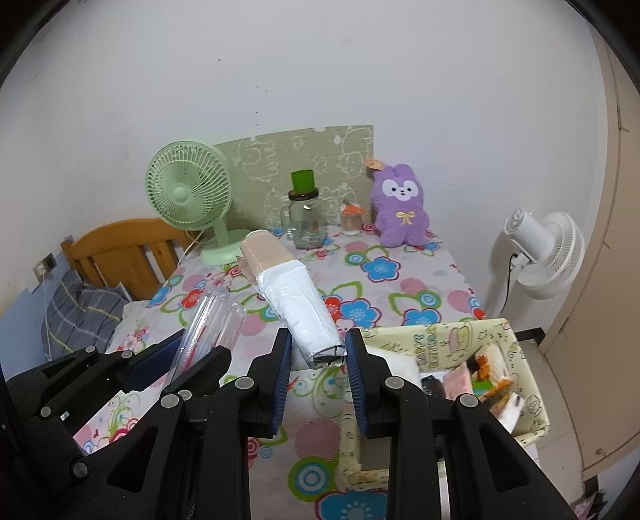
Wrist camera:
How far does the camera sit from point (354, 126) (mm)? Roughly is fine. Spell it out.

five hundred forty-nine millimetres

Find the distance between point (287, 477) and the camera. Use mm. Roughly is fine. Spell it out.

two hundred four millimetres

Measure point (287, 477) to point (287, 454), straight line. Use mm. Roughly is fine. Spell it out.

twenty-nine millimetres

Which is further off, point (287, 454) or point (455, 114)?

point (455, 114)

distance camera point (379, 373)
Use mm. Roughly is fine. Spell it out.

eighty-six millimetres

Give me the range from the camera to point (479, 189). Use mm. Roughly is fine. Spell it out.

six hundred two millimetres

Is point (385, 193) less than 270 millimetres out from the lens?

no

